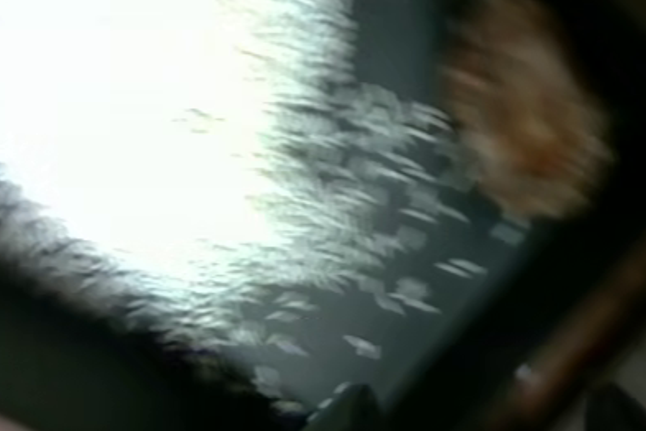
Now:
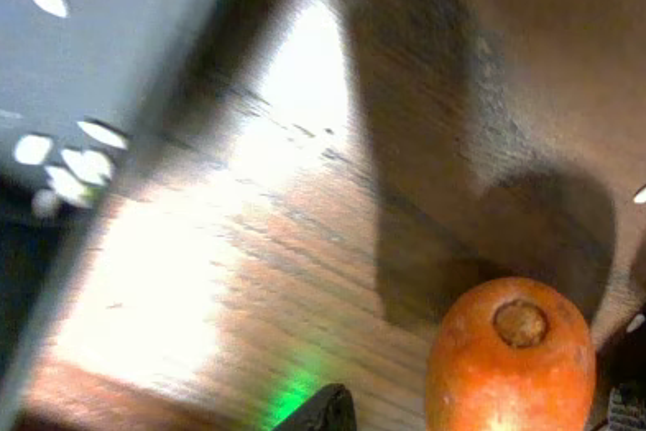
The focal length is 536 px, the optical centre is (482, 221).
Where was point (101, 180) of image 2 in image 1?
[274, 380]
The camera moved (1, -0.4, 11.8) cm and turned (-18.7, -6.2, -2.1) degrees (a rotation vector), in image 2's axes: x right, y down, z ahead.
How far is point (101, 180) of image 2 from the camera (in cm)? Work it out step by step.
In image 1: (274, 380)
Lens distortion: small
Corrected for the turn = (274, 380) rotated by (18.7, 6.2, 2.1) degrees = (343, 192)
Disparity in x = 343 − 101 = 242 px
Pixels from centre = 343 − 482 = -139 px
Depth = (focal length × move right − pixels from centre × move ahead) / disparity = (536 × 1 − (-139) × 11.8) / 242 = (536 − (-1640.2)) / 242 = 2176.2 / 242 = 9.0 cm
